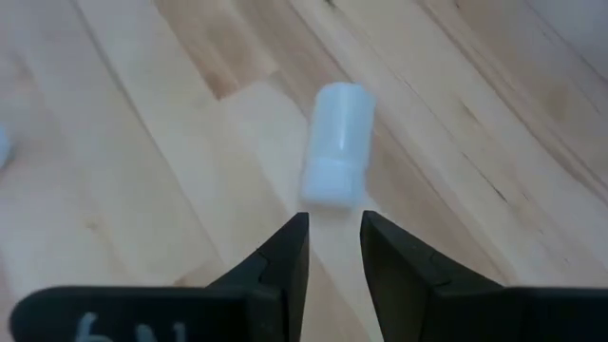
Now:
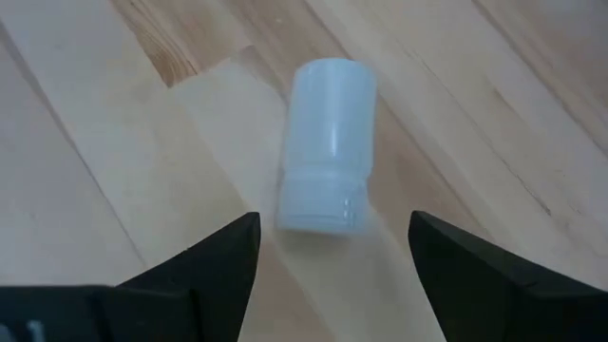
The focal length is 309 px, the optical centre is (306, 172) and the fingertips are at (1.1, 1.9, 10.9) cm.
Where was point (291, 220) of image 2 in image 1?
[311, 196]
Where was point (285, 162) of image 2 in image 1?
[307, 157]
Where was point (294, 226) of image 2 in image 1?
[313, 199]
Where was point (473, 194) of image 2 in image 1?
[445, 185]
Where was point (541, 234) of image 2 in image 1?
[498, 216]
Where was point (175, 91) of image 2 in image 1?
[222, 103]
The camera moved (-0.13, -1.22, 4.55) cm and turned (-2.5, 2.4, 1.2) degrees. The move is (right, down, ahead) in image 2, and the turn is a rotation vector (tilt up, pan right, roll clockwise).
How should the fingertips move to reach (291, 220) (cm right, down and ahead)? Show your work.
In image 1: (311, 196)
Lens distortion: small
Corrected for the turn = (311, 196) rotated by (2.5, -2.4, -1.2) degrees = (298, 183)
Shift in y = 183 - 220 = -37 px
Pixels from centre = 183 - 172 = 11 px
Depth = (focal length × move down - pixels from centre × move ahead) / shift = (309 × (-1.22) - 11 × 4.55) / (-37) = (-376.98 - 50.05) / (-37) = -427.03 / (-37) = 11.5 cm
Right of the camera = (x - centre x) × depth / focal length = (291 - 306) × 11.5 / 309 = -0.6 cm
Down from the camera = (y - centre y) × depth / focal length = (220 - 172) × 11.5 / 309 = 1.8 cm
Offset = (right, down, depth) - fingertips = (-0.6, 1.8, 11.5) - (1.1, 1.9, 10.9) = (-1.7, -0.1, 0.6) cm
Is that point where the fingertips would close? maybe
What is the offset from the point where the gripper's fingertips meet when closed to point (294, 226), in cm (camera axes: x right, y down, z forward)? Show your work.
In image 1: (313, 199)
Lens distortion: small
Corrected for the turn = (313, 199) rotated by (2.5, -2.4, -1.2) degrees = (300, 185)
Shift in y = 185 - 226 = -41 px
Pixels from centre = 185 - 172 = 13 px
Depth = (focal length × move down - pixels from centre × move ahead) / shift = (309 × (-1.22) - 13 × 4.55) / (-41) = (-376.98 - 59.15) / (-41) = -436.13 / (-41) = 10.6 cm
Right of the camera = (x - centre x) × depth / focal length = (294 - 306) × 10.6 / 309 = -0.4 cm
Down from the camera = (y - centre y) × depth / focal length = (226 - 172) × 10.6 / 309 = 1.9 cm
Offset = (right, down, depth) - fingertips = (-0.4, 1.9, 10.6) - (1.1, 1.9, 10.9) = (-1.5, 0.0, -0.3) cm
Is that point where the fingertips would close? yes
